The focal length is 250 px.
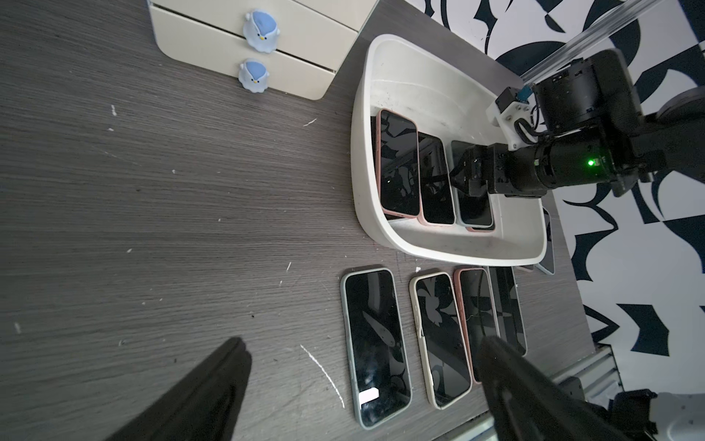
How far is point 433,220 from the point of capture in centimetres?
37.2

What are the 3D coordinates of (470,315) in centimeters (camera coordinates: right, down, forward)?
(17.0, 14.6, 37.6)

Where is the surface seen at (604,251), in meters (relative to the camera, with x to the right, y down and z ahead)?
(0.612, 0.091, 0.612)

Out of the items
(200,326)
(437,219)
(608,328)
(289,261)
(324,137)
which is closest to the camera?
(200,326)

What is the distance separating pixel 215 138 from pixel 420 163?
0.924ft

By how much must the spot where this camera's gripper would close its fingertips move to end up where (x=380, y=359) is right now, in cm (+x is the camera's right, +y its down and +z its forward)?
(2.6, 10.8, 18.9)

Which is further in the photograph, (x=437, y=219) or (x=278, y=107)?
(x=437, y=219)

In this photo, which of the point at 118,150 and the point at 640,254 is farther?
the point at 640,254

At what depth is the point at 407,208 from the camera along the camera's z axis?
0.343 m

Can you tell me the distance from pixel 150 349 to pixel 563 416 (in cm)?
25.9

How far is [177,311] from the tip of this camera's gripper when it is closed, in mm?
192

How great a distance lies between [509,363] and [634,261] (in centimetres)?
76.6

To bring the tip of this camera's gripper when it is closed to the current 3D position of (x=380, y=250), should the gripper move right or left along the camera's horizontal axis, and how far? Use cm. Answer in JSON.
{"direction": "right", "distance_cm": 2.9}

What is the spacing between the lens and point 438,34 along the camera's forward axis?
0.555 metres

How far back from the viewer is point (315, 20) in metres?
0.229

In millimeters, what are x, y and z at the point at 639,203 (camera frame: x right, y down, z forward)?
(645, -20, 563)

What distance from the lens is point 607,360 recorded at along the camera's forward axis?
22.48 inches

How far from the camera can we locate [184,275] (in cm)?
21.6

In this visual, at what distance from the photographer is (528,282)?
488 mm

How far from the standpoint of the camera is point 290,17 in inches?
8.80

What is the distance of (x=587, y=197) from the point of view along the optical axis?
0.642 metres

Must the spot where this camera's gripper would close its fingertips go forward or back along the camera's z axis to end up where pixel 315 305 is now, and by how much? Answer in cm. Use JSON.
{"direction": "forward", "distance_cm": 17.1}

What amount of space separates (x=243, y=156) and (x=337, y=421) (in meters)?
0.277

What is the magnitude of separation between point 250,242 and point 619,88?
1.232ft

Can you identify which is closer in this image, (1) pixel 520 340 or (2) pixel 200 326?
(2) pixel 200 326

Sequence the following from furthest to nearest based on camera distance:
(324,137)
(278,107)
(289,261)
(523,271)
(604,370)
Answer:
(604,370)
(523,271)
(324,137)
(278,107)
(289,261)

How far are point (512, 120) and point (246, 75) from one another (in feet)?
1.118
